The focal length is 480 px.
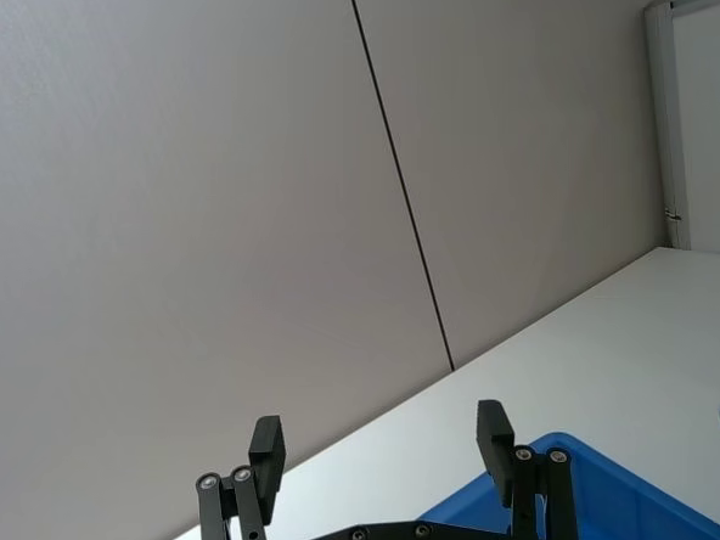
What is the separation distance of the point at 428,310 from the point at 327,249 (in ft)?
0.507

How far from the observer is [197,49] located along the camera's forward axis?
42.4cm

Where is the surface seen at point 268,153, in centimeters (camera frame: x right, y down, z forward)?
(-8.9, -11.3, 46.6)

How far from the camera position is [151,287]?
0.438 m

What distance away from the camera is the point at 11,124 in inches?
14.67

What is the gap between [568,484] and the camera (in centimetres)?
14.3

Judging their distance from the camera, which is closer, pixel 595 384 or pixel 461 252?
pixel 595 384

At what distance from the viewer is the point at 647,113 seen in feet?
2.290

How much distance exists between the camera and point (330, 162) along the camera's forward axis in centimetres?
49.6

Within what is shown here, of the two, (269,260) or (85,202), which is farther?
(269,260)

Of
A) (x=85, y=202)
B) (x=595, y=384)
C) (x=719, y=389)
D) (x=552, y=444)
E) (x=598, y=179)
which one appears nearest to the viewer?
(x=552, y=444)

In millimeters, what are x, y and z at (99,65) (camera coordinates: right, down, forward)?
(-216, -170, 392)

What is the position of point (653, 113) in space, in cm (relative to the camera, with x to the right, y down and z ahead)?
(43.9, -23.4, 70.2)

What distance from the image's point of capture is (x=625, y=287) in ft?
2.209

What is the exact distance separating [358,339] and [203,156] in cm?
25.4

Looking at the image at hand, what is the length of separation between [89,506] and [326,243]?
0.330 meters

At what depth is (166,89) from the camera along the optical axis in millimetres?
418

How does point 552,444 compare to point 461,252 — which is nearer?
point 552,444

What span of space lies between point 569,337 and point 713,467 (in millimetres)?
236

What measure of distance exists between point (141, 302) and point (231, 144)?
0.167m

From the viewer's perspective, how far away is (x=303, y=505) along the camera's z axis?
1.494 feet

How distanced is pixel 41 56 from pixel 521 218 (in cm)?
53.6

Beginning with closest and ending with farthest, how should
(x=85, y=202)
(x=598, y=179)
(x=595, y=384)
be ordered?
(x=85, y=202), (x=595, y=384), (x=598, y=179)
